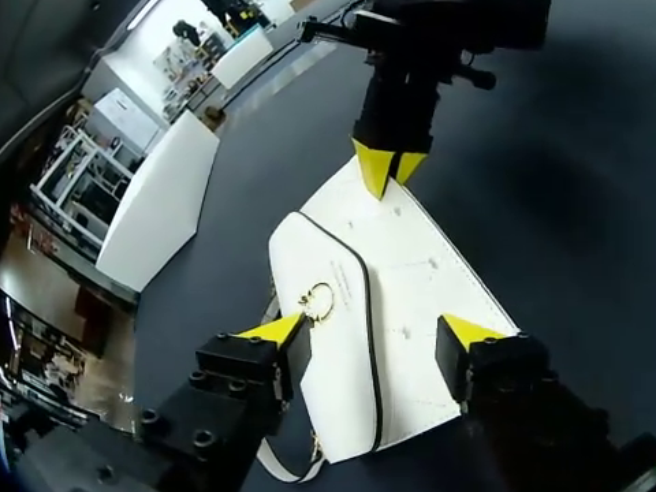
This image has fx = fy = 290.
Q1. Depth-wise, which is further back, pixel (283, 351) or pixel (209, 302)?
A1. pixel (209, 302)

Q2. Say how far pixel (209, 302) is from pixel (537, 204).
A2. 409 millimeters

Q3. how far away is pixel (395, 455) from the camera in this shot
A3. 160 millimeters

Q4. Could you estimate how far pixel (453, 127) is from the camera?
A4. 263 millimeters

